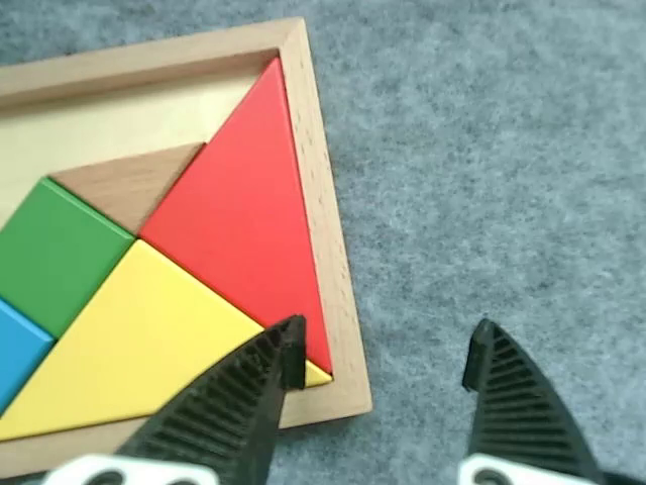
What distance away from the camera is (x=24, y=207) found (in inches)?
5.32

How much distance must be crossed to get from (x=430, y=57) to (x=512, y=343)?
9.8 centimetres

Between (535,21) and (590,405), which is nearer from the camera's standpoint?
(590,405)

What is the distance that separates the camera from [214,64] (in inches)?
5.71

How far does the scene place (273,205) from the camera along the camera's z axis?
0.135m

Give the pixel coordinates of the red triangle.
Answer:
(236,212)

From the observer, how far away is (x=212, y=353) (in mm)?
129

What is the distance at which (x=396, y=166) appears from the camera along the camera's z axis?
0.483 feet

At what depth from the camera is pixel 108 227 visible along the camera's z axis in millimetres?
134

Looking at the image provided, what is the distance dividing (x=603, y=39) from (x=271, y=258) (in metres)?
0.133

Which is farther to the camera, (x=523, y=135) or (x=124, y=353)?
(x=523, y=135)

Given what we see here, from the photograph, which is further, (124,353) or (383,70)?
(383,70)

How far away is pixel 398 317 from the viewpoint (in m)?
0.139

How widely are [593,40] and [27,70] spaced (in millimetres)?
185

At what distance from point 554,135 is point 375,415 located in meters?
0.105

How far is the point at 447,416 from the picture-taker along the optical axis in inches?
5.30

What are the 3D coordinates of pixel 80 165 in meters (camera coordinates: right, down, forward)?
(-0.081, -0.024, 0.144)

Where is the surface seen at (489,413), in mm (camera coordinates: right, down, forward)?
(30, 33, 89)
